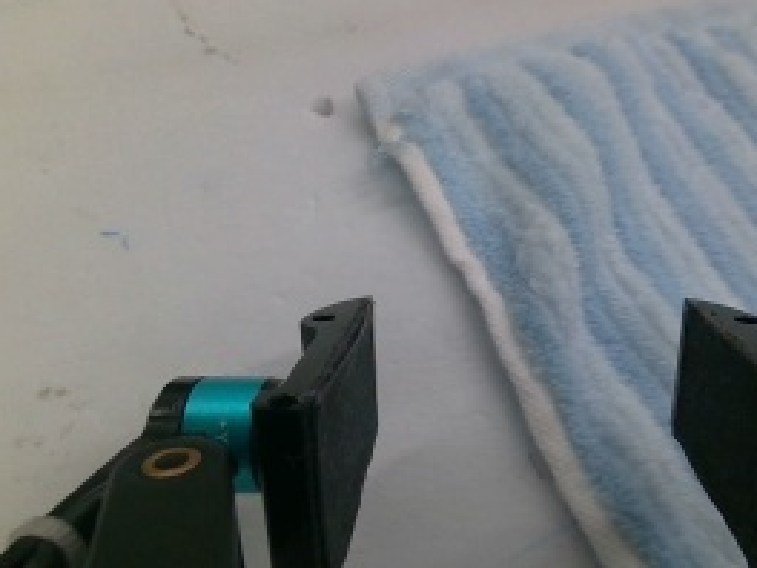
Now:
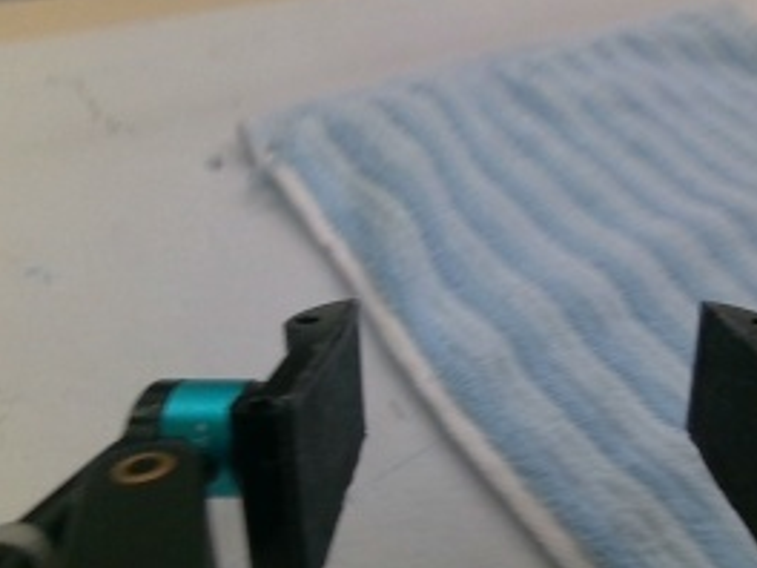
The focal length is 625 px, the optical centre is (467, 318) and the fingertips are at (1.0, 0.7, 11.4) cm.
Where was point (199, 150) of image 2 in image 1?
[307, 89]
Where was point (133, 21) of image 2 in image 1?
out of view
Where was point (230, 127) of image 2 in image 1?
[347, 81]
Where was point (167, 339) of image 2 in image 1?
[260, 340]
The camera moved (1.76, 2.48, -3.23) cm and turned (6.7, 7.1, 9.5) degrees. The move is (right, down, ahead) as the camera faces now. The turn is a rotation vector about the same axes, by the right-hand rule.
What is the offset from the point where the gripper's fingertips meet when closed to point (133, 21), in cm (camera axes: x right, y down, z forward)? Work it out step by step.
Match in image 1: out of view, so can't triangulate
Depth by eye ≈ 23.6 cm
Right of the camera ≈ -12.8 cm
Down from the camera ≈ -11.3 cm
Offset = (right, down, depth) − fingertips = (-12.8, -11.3, 23.6) − (1.0, 0.7, 11.4) = (-13.8, -12.0, 12.2) cm
Between the fingers? no
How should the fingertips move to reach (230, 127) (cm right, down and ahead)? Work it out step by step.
Match in image 1: (347, 81)
Lens distortion: small
Without the rotation = (347, 81) rotated by (-6.7, -7.1, -9.5) degrees = (238, 184)
Shift in y = 184 − 127 = 57 px
Pixels from centre = 184 − 318 = -134 px
Depth = (focal length × move down − pixels from centre × move ahead) / shift = (625 × 2.48 − (-134) × (-3.23)) / 57 = (1550 − 432.82) / 57 = 1117.18 / 57 = 19.6 cm
Right of the camera = (x − centre x) × depth / focal length = (230 − 467) × 19.6 / 625 = -7.4 cm
Down from the camera = (y − centre y) × depth / focal length = (127 − 318) × 19.6 / 625 = -6.0 cm
Offset = (right, down, depth) − fingertips = (-7.4, -6.0, 19.6) − (1.0, 0.7, 11.4) = (-8.4, -6.7, 8.2) cm
Between the fingers? no
